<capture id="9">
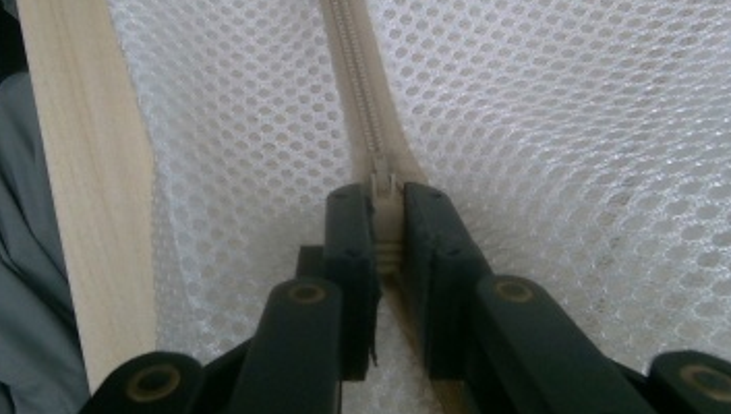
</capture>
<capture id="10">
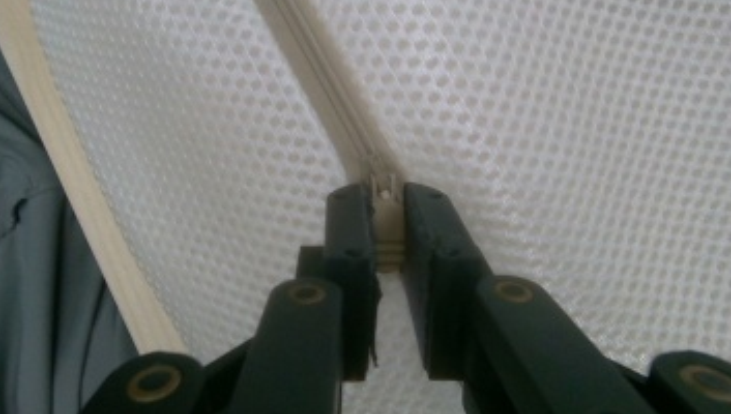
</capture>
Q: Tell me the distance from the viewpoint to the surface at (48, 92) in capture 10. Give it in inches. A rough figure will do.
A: Its depth is about 6in.
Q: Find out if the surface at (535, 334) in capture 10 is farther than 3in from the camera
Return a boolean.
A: false
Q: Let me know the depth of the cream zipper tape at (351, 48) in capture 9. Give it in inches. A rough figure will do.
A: 4in, roughly.
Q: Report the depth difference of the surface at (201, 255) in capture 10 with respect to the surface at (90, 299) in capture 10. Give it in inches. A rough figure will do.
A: Approximately -4in.
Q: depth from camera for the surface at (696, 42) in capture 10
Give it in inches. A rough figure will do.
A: 5in, roughly.
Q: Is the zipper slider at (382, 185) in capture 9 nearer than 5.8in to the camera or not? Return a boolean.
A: true
